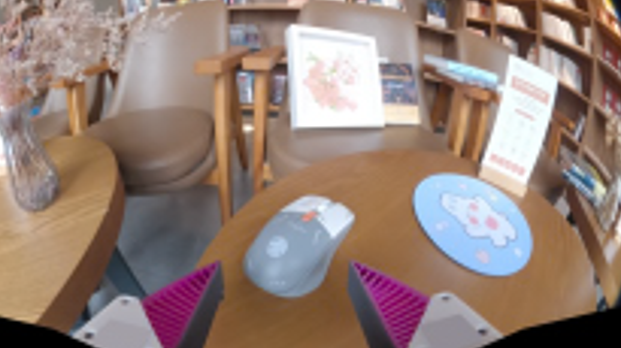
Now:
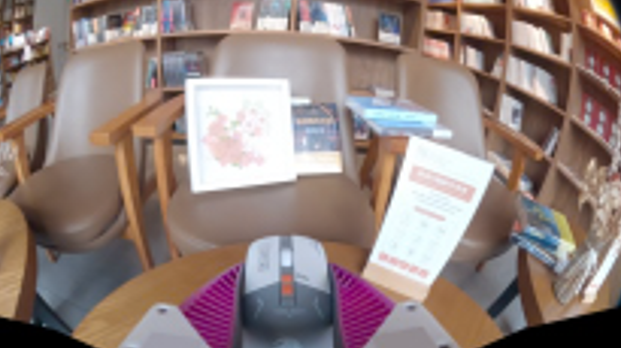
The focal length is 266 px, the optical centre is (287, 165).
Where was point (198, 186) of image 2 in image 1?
[300, 122]
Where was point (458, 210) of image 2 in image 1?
[541, 110]
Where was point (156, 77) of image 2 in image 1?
hidden
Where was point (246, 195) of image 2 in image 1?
[345, 134]
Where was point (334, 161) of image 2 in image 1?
[413, 114]
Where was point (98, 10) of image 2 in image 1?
out of view
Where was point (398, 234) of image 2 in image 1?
[504, 134]
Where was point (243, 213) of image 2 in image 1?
[348, 146]
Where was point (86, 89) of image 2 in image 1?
[161, 42]
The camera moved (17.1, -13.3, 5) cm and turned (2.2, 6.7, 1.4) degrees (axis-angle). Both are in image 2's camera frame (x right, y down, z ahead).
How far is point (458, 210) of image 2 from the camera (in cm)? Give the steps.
Match in image 1: (541, 110)
Lens distortion: too large to triangulate
Depth ≈ 24.9 cm
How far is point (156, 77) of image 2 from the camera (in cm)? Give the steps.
Match in image 1: hidden, so can't triangulate
Depth ≈ 161.9 cm
